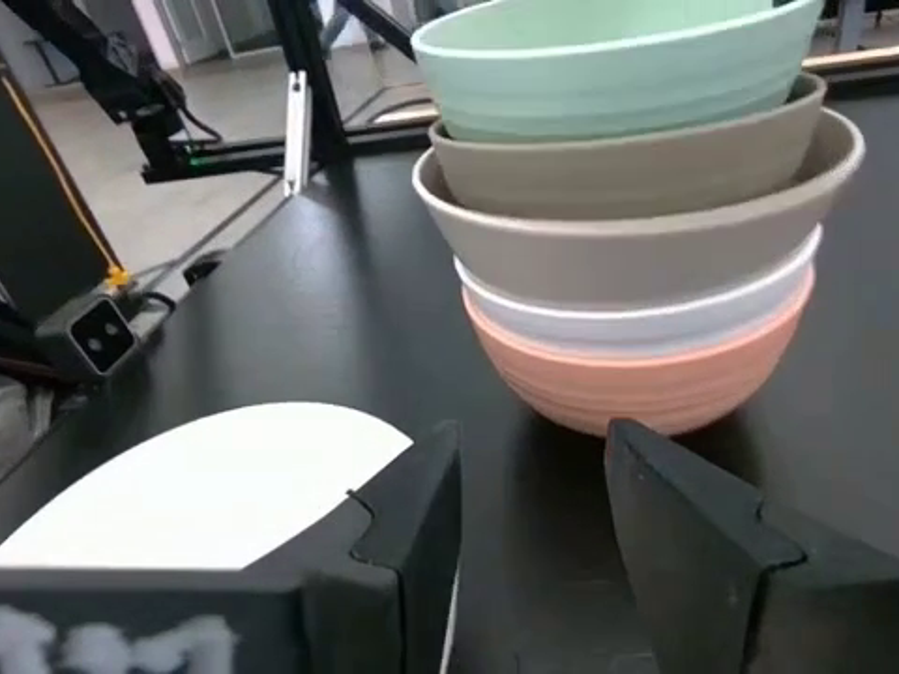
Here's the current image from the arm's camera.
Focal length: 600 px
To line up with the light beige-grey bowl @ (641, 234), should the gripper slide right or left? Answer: right
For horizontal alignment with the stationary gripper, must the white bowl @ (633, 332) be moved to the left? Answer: yes
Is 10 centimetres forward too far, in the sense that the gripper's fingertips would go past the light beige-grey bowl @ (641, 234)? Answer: yes
